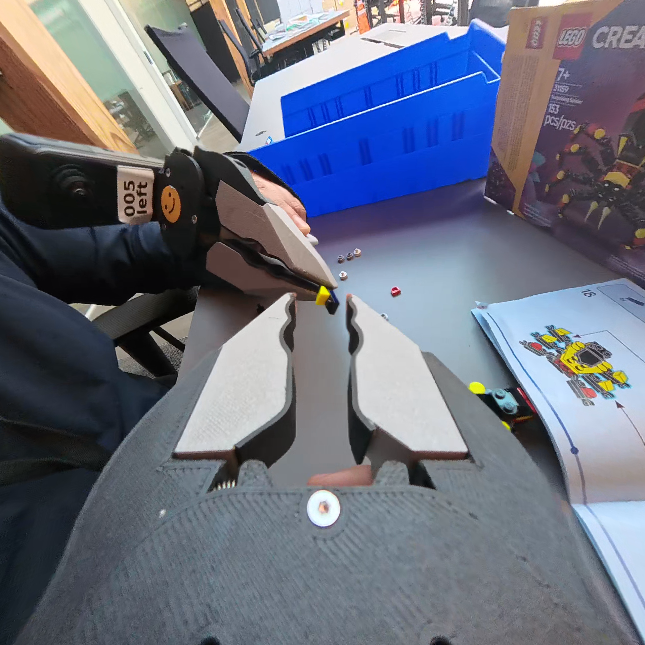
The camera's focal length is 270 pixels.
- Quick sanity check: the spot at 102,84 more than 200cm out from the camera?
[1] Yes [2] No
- 1
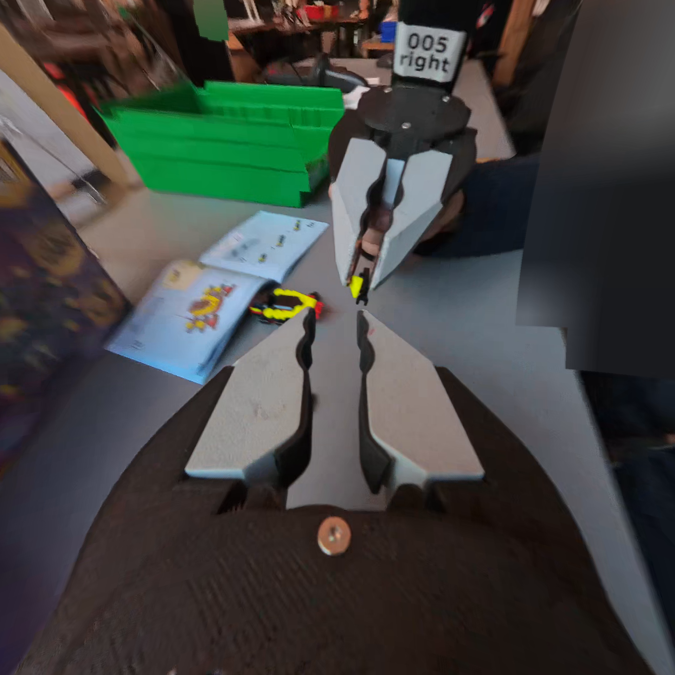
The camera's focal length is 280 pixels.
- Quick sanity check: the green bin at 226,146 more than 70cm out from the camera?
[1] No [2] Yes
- 1
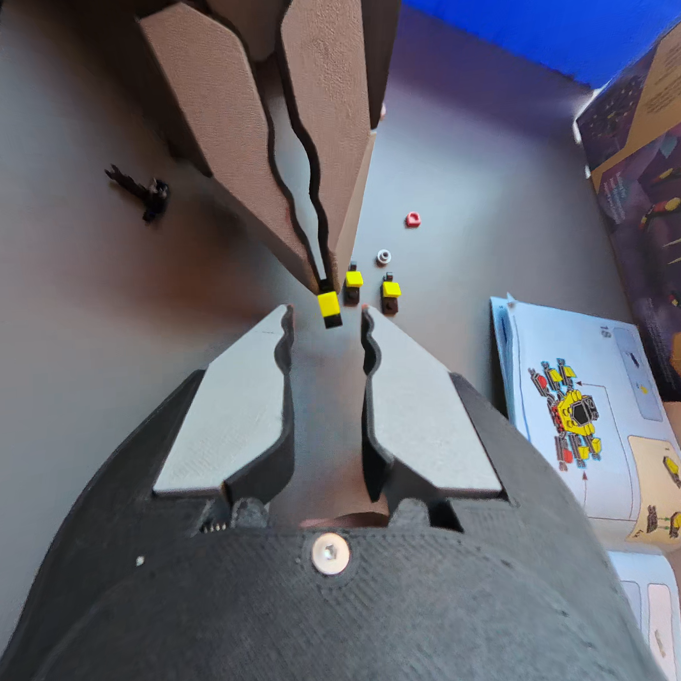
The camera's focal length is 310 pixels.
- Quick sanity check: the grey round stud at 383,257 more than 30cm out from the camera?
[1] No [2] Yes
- 1
